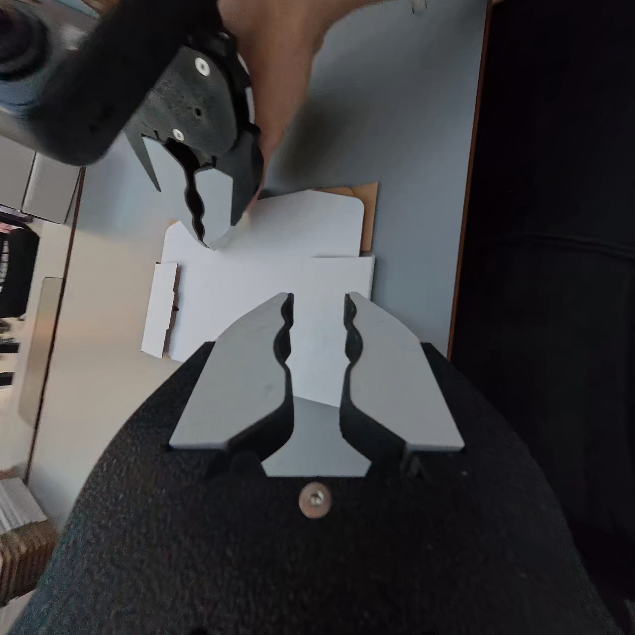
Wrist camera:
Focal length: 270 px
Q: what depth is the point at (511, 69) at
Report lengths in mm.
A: 184 mm
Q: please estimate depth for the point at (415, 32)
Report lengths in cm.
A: 17.7 cm
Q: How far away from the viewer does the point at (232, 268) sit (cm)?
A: 24.7 cm
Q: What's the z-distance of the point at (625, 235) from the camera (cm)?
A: 14.9 cm
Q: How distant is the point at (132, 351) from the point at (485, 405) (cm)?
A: 36.3 cm
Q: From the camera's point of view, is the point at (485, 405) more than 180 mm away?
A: no
